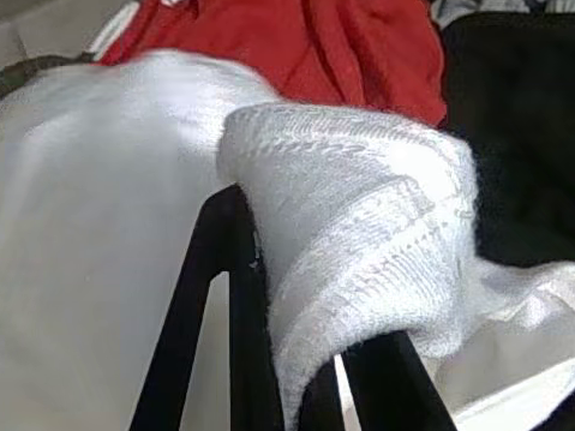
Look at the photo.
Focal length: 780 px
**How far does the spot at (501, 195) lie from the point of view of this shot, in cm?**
about 42.2 cm

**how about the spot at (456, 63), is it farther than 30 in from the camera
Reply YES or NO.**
NO

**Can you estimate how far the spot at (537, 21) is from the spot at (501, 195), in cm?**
about 9.5 cm

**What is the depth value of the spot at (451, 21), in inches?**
about 17.5 in

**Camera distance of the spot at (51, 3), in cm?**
about 72.5 cm

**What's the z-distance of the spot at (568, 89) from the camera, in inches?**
about 16.6 in

